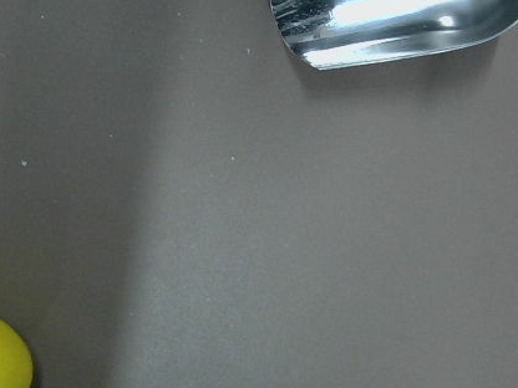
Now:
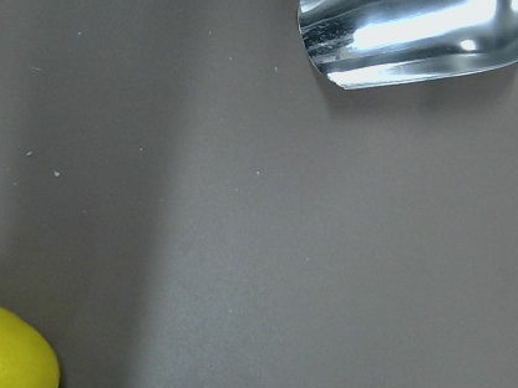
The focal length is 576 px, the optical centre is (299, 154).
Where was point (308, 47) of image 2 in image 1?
[281, 27]
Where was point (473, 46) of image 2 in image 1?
[451, 22]
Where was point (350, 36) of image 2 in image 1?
[324, 15]
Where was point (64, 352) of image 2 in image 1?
[38, 346]
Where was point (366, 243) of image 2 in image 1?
[346, 227]
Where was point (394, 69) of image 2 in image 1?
[369, 48]
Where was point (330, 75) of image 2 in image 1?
[304, 55]
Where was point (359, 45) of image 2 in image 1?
[333, 24]
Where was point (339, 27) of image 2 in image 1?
[312, 6]
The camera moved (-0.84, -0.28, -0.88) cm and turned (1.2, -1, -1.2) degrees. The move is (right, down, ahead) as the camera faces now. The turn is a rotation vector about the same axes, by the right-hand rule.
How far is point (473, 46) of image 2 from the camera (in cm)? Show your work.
In image 1: (451, 22)
Lens distortion: small
With the camera's turn undone = (451, 22) rotated by (-1.2, 1, 1.2) degrees = (464, 37)
Disparity in x = 464 - 473 = -9 px, too small to triangulate
Depth ≈ 31.9 cm
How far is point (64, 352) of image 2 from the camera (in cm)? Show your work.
In image 1: (38, 346)
Lens distortion: small
With the camera's turn undone = (38, 346) rotated by (-1.2, 1, 1.2) degrees = (44, 353)
Disparity in x = 44 - 64 = -20 px
Pixels from centre = 44 - 299 = -255 px
Depth = (focal length · move right - pixels from centre · move ahead) / disparity = (576 · (-0.84) - (-255) · (-0.88)) / (-20) = (-483.84 - 224.4) / (-20) = -708.24 / (-20) = 35.4 cm
